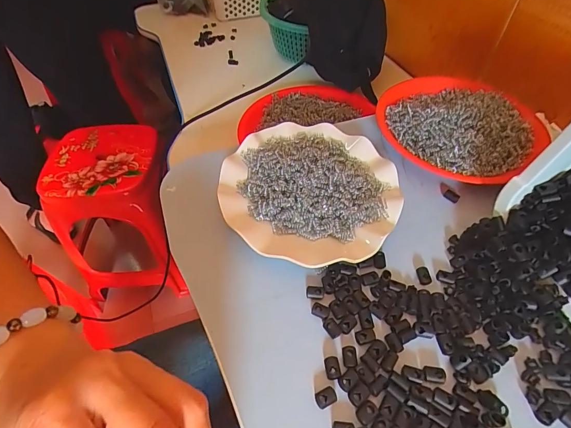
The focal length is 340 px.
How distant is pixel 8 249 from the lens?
0.280 m

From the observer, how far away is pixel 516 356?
276 mm

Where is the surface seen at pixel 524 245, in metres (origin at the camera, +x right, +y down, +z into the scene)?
(0.204, 0.026, 0.295)

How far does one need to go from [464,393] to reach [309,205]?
192 millimetres

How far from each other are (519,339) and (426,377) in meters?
0.087

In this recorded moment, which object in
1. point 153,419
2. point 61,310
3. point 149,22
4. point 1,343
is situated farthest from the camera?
point 149,22

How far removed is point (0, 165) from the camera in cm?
102.2

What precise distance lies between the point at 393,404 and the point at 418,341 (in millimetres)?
54

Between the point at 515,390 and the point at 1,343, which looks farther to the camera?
the point at 515,390

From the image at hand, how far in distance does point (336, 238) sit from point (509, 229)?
0.503 ft

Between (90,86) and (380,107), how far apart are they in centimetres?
101.1

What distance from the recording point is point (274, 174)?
0.355m

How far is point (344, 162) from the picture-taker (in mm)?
364

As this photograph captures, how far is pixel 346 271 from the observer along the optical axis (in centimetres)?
31.3

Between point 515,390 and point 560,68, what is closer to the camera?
point 515,390

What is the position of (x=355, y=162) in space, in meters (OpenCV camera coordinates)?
(0.077, -0.057, 0.373)

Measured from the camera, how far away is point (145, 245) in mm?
1151

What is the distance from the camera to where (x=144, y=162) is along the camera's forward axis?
0.774 metres

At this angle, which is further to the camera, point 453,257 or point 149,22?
point 149,22

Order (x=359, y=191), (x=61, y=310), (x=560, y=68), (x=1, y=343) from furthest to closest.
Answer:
(x=560, y=68), (x=359, y=191), (x=61, y=310), (x=1, y=343)

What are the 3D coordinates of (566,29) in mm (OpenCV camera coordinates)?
(366, -241, 440)

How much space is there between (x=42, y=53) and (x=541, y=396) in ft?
4.479

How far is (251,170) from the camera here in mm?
365
